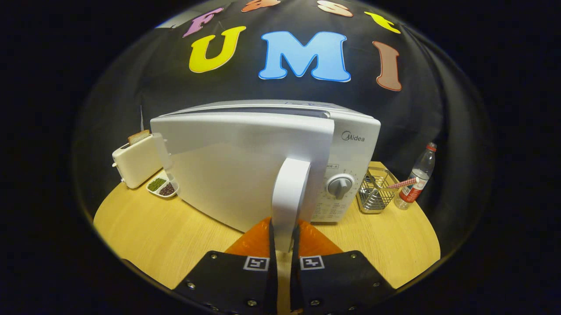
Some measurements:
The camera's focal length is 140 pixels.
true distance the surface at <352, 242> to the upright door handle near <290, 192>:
23.5 centimetres
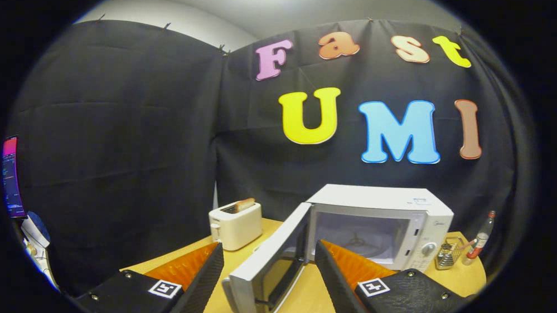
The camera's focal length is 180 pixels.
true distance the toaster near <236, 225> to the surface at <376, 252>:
45.0 centimetres
